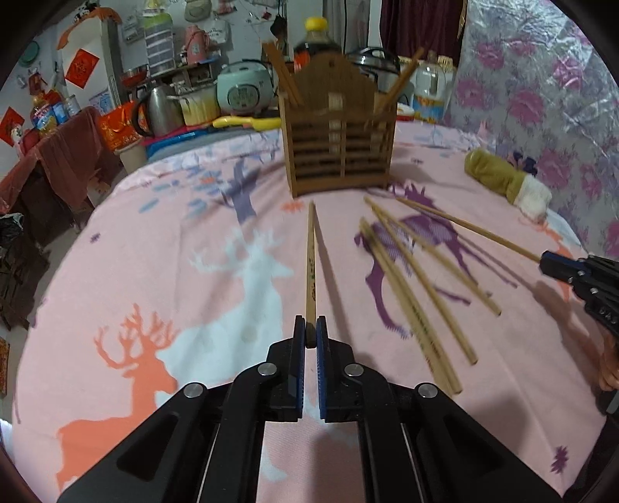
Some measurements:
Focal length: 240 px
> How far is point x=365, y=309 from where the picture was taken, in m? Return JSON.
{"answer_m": 0.187}
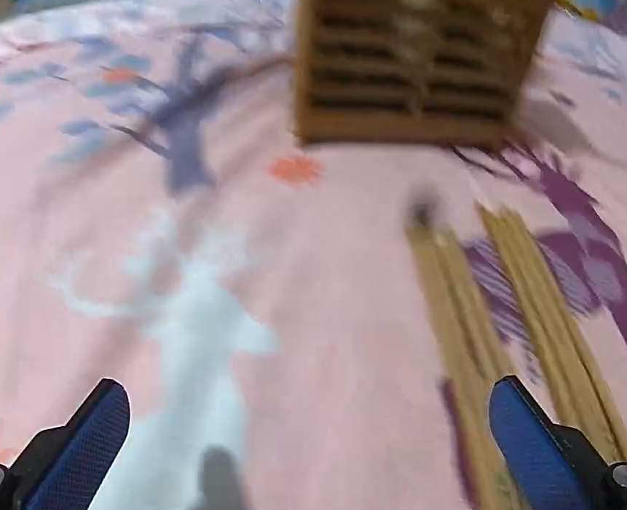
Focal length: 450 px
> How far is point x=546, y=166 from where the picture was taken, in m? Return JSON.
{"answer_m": 0.274}
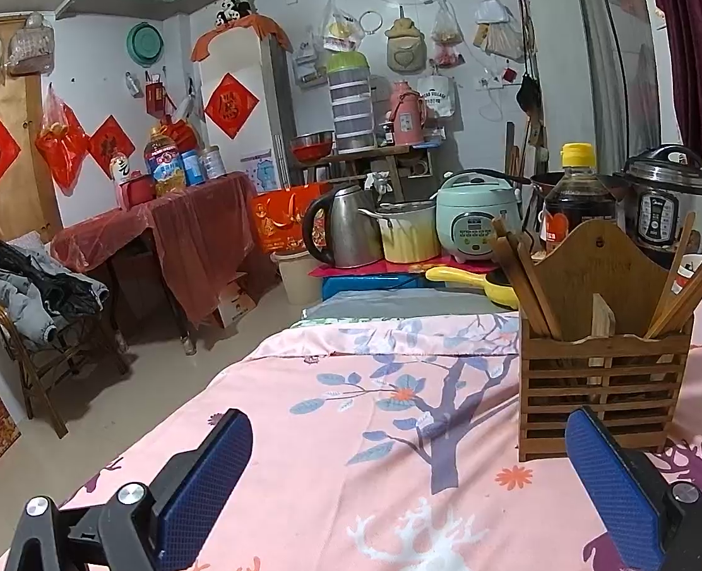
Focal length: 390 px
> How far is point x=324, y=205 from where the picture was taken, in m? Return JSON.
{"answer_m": 1.055}
